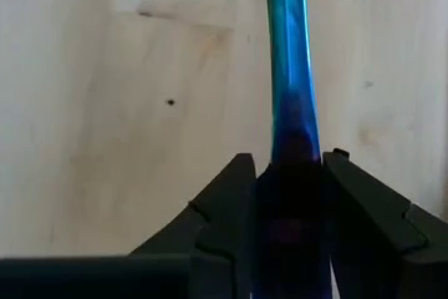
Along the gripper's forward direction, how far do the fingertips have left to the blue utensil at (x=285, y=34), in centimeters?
0.9 cm.
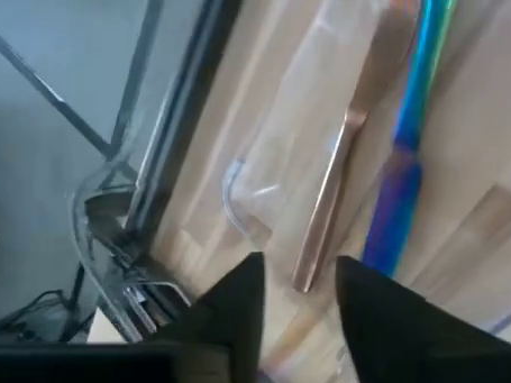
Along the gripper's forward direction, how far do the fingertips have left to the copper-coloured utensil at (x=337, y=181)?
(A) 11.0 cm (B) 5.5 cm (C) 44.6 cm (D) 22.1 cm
(A)
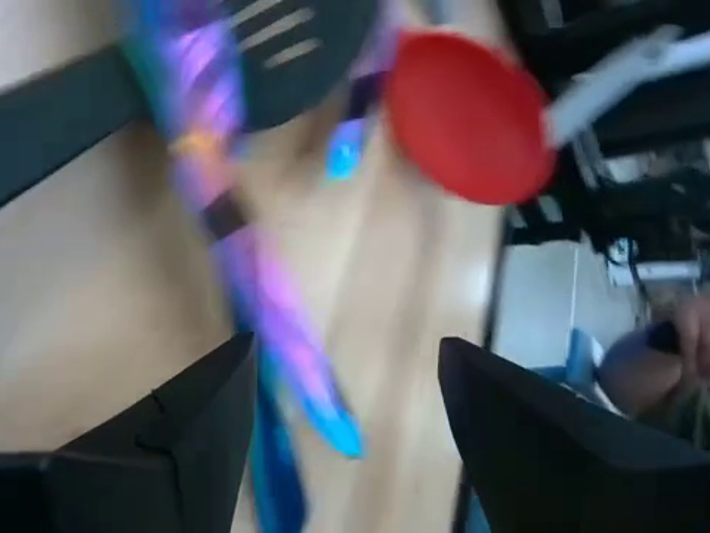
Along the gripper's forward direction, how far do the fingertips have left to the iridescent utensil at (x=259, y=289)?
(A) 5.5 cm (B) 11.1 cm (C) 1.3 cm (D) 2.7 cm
(D)
